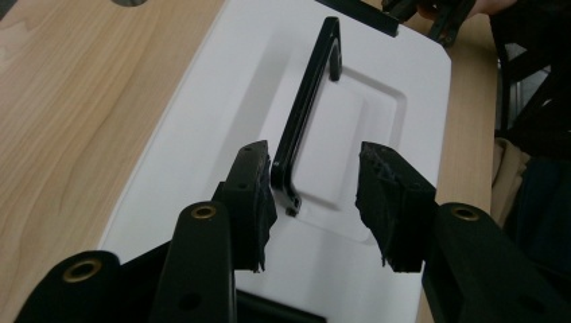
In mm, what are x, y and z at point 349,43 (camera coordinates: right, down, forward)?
(49, -91, 223)

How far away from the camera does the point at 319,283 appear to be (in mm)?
163

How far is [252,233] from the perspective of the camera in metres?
0.078

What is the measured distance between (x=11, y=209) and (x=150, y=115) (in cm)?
14.6

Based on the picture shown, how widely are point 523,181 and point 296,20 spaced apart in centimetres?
40.5

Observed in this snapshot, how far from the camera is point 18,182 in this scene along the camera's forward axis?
267 millimetres

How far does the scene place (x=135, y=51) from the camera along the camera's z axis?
1.059 ft

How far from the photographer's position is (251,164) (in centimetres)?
9.1

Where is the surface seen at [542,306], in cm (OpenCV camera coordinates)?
(4.3, 2.4, 4.9)

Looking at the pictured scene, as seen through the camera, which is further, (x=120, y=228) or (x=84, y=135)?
(x=84, y=135)

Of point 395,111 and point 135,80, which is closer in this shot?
point 395,111

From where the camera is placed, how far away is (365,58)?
22.3 cm

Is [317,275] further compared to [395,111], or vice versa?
[395,111]

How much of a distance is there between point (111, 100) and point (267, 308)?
0.271m

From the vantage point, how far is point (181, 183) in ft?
0.553

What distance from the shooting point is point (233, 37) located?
20.4 centimetres

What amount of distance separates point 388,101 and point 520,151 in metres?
0.376

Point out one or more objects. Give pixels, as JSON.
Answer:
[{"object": "black handle", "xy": [305, 115]}]
